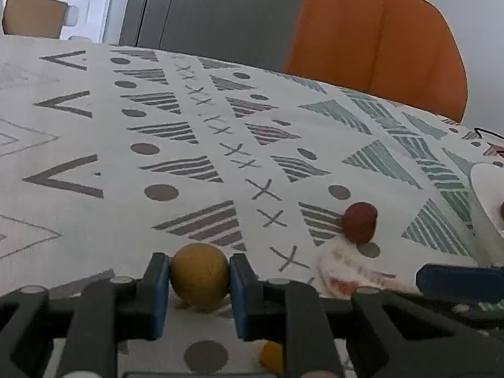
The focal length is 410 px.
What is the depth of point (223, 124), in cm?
31.0
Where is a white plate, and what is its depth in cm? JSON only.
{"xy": [492, 183], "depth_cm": 31.8}
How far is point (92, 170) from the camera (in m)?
0.225
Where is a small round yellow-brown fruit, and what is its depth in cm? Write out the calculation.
Position in the image: (198, 269)
Opposite edges: (199, 243), (199, 308)
Size in pixels = 308 - 243 = 65 px
Physical size: about 2.4 cm
Depth = focal length * physical size / size in pixels = 410 * 2.4 / 65 = 15.1 cm
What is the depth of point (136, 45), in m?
1.584
